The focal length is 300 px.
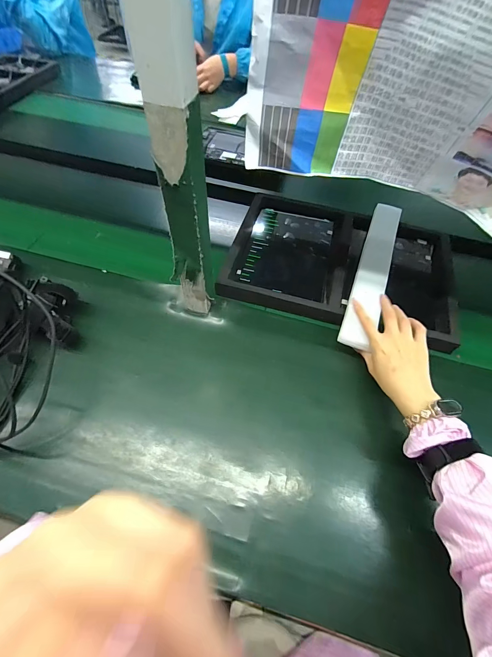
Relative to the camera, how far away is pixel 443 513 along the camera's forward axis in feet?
1.044

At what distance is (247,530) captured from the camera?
38.0cm

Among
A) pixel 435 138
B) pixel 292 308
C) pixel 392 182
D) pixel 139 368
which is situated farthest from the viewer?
pixel 292 308

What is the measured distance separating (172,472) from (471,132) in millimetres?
490

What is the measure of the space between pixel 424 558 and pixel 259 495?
0.209 meters

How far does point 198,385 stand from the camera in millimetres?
488

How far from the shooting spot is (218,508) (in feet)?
1.275

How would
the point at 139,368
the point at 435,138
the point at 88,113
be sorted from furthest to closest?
1. the point at 88,113
2. the point at 139,368
3. the point at 435,138

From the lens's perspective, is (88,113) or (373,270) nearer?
(373,270)

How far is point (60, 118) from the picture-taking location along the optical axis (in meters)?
1.065

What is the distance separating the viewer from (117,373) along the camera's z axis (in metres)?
0.494

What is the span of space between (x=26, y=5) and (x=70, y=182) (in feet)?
2.038

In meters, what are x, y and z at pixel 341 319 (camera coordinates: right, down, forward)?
(0.162, -0.016, 0.514)

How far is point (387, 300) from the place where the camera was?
47.5 centimetres

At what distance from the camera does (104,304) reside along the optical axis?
538 millimetres

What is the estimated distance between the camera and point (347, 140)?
0.999ft

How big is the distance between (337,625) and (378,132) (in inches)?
21.28

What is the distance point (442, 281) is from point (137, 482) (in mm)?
617

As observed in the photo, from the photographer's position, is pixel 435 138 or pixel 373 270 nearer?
pixel 435 138

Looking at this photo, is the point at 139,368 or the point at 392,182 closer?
the point at 392,182

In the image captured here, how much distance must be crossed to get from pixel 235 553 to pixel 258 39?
20.38 inches

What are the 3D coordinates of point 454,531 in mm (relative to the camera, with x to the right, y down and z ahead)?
(215, 209, 311)

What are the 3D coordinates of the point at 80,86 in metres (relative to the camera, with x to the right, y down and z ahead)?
(-0.684, -1.002, 1.251)
